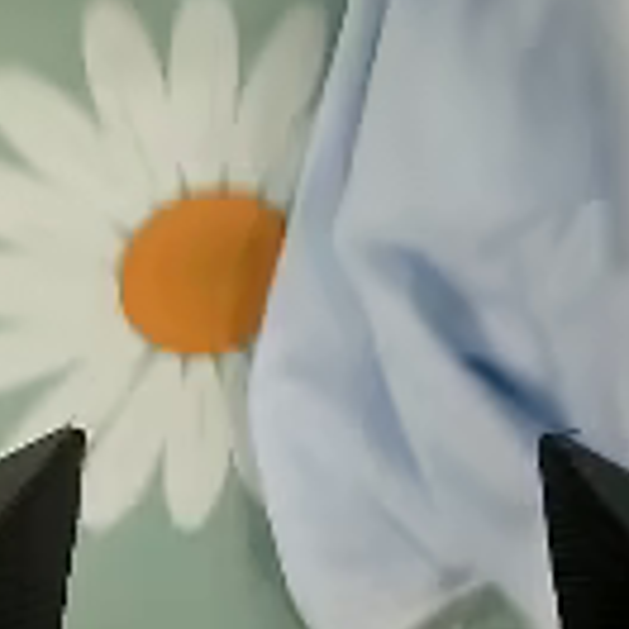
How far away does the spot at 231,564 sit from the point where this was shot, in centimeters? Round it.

26 centimeters

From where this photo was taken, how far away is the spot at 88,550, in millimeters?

244 millimeters

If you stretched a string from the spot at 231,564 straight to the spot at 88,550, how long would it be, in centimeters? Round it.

3 centimeters

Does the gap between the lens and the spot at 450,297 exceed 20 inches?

no

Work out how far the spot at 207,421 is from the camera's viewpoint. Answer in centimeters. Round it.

25 centimeters

